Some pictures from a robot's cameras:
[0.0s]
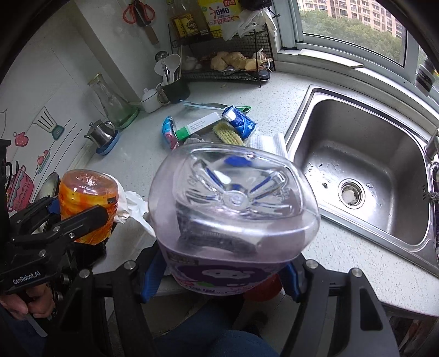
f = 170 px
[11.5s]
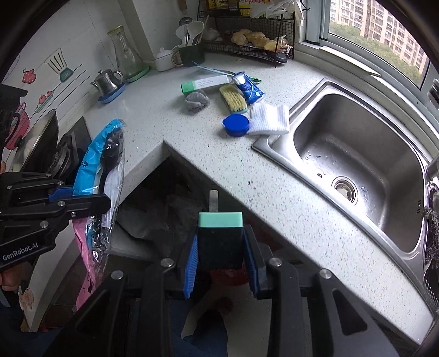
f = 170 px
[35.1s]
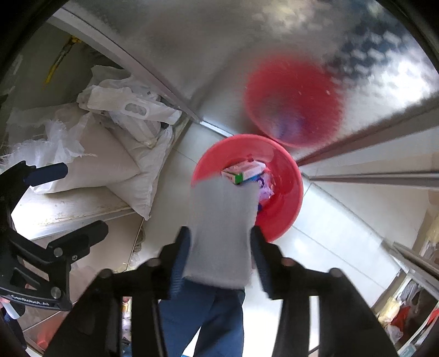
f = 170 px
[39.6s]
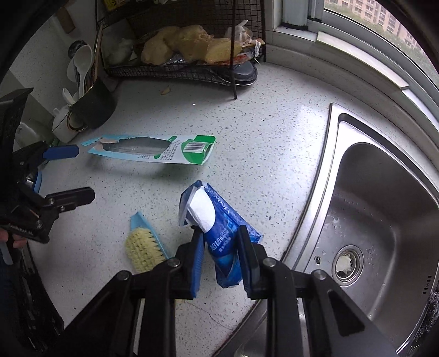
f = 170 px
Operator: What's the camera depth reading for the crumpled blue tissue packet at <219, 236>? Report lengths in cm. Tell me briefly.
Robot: Roughly 10.5 centimetres from the viewpoint.
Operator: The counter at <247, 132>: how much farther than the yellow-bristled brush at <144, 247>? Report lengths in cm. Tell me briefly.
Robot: Close to 6.2 centimetres.
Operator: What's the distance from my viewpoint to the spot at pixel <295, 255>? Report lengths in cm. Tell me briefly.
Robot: I'd say 15.5 centimetres.
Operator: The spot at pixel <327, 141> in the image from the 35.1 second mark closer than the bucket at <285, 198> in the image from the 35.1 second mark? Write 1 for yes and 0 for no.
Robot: 1
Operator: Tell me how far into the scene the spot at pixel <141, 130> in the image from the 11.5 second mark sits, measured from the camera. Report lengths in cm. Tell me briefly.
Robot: Close to 34.8 centimetres.
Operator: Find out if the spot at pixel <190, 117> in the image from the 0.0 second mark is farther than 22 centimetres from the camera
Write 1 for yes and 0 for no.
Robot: 1
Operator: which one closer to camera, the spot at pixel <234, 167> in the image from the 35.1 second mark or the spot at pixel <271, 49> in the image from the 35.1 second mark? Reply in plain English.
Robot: the spot at pixel <271, 49> in the image from the 35.1 second mark
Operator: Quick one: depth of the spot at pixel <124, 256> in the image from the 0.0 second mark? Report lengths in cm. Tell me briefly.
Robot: Around 30.8 centimetres.
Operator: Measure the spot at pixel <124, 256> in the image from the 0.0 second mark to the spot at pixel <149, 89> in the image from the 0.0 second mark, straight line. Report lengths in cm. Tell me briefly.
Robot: About 62.2 centimetres apart.
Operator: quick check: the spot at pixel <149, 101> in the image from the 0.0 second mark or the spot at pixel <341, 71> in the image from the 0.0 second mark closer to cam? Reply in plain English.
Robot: the spot at pixel <341, 71> in the image from the 0.0 second mark
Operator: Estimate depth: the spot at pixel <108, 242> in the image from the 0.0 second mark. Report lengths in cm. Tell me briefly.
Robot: Depth: 33.9 centimetres.
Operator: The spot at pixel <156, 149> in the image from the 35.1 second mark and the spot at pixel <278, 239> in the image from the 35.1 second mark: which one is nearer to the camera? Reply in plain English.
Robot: The spot at pixel <156, 149> in the image from the 35.1 second mark, by the look of it.
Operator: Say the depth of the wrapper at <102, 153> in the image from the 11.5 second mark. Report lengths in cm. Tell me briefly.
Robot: Depth: 11.2 centimetres.
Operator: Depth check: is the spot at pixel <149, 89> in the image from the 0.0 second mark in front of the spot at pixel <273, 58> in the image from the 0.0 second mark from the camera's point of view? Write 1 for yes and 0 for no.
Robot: 0
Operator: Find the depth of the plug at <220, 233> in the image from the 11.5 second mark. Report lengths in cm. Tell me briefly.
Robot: That's 10.2 centimetres.
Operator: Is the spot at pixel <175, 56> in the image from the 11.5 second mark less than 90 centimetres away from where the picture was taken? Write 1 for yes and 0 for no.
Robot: 1
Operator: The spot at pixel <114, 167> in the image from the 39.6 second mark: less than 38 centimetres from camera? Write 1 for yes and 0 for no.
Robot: 1
